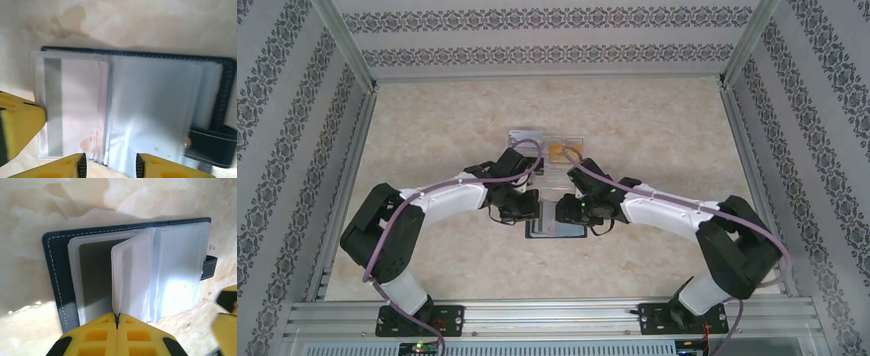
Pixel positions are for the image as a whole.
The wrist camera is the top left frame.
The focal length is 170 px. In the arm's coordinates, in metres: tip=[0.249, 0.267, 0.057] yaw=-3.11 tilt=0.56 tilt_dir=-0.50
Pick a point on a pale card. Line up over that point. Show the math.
Pale card: at (74, 105)
Spot straight below the gripper: (135, 137)
Offset right in the picture ≈ -0.049 m
Offset up in the picture ≈ 0.022 m
Picture right, in the arm's axes = (cos(yaw), sin(yaw)) = (cos(-3.11), sin(-3.11)) = (-1.000, -0.032)
Picture up, in the arm's axes = (-sin(yaw), cos(yaw)) = (0.032, -1.000)
Move = offset right · picture right + offset up · picture up = -0.049 · (-1.000, -0.032) + 0.022 · (0.032, -1.000) = (0.050, -0.020) m
Goal = tip + move = (0.249, 0.267) + (0.050, -0.020) = (0.299, 0.247) m
Distance to move = √(0.050² + (-0.020)²) = 0.054 m
Lined up before the move (within 0.02 m)? 0.054 ≥ 0.02, so no
